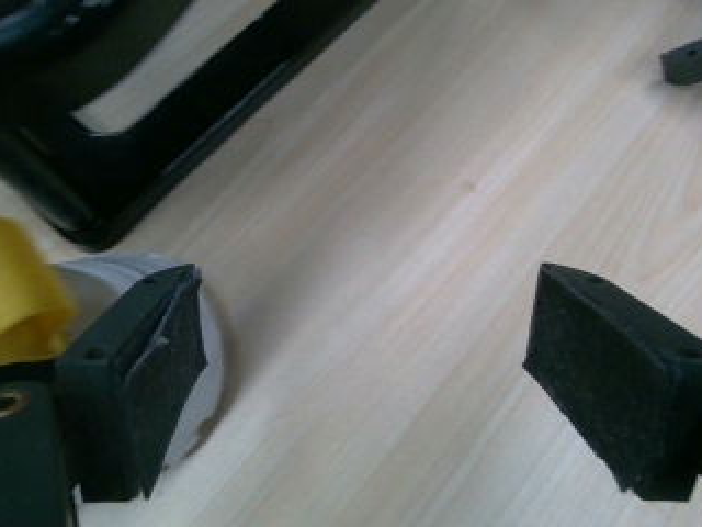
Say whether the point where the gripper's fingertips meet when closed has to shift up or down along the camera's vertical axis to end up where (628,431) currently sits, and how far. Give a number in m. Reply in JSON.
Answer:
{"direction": "down", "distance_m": 0.018}

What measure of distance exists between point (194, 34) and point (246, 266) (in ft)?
0.39

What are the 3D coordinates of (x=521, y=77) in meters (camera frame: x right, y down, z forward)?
(0.081, -0.089, 0.233)

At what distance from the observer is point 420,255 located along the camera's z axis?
20.3cm

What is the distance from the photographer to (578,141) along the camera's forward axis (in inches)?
8.89

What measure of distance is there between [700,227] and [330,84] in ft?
0.58

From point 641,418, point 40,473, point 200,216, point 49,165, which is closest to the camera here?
point 40,473

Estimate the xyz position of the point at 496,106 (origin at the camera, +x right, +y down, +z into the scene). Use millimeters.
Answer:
(68, -73, 227)

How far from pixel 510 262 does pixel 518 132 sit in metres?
0.06

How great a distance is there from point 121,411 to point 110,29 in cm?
8.4

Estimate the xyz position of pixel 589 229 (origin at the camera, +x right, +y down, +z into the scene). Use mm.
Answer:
(103, -15, 214)

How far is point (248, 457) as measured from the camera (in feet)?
0.57

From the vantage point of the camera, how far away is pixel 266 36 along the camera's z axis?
0.697 feet

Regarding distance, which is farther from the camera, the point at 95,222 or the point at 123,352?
the point at 95,222

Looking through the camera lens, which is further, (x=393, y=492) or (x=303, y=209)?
(x=303, y=209)

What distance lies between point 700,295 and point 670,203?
0.139 ft

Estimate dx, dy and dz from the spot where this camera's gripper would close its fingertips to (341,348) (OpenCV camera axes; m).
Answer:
(-0.006, 0.026, 0.075)

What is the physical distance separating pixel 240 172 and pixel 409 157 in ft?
0.25

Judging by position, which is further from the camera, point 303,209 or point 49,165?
point 303,209

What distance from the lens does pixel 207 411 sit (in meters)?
0.17

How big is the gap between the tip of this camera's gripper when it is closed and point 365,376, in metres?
0.08

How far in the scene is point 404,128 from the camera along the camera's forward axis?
0.22 meters

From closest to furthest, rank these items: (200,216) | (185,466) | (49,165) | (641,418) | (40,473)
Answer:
1. (40,473)
2. (641,418)
3. (49,165)
4. (185,466)
5. (200,216)

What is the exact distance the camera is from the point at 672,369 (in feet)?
0.22

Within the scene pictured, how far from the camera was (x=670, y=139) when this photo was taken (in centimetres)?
23.1

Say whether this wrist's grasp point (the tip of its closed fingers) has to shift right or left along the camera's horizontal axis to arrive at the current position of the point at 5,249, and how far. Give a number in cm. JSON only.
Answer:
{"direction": "left", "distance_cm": 6.3}

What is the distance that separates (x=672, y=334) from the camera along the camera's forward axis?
0.243ft
